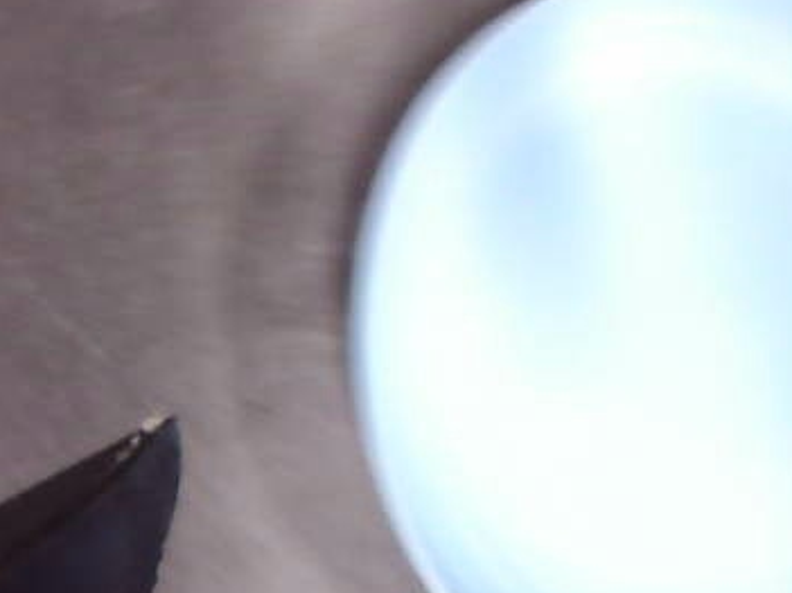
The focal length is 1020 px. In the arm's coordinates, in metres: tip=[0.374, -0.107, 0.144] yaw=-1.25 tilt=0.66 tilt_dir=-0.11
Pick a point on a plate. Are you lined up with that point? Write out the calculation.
Plate: at (696, 213)
Where the gripper would land if it went straight down: (371, 466)
Gap right in the picture ~ 0.094 m
Gap up in the picture ~ 0.070 m
Picture right, in the arm's axes = (cos(yaw), sin(yaw)) = (cos(-1.25), sin(-1.25)) = (0.315, -0.949)
Picture up, in the arm's axes = (-sin(yaw), cos(yaw)) = (0.949, 0.315)
Move = gap right * picture right + gap up * picture up = 0.094 * (0.315, -0.949) + 0.070 * (0.949, 0.315) = (0.096, -0.067) m
Target = tip + move = (0.374, -0.107) + (0.096, -0.067) = (0.470, -0.174) m
Distance to move = sqrt(0.096**2 + (-0.067)**2) = 0.117 m
Lined up (within 0.02 m)? 0.117 >= 0.02, so no
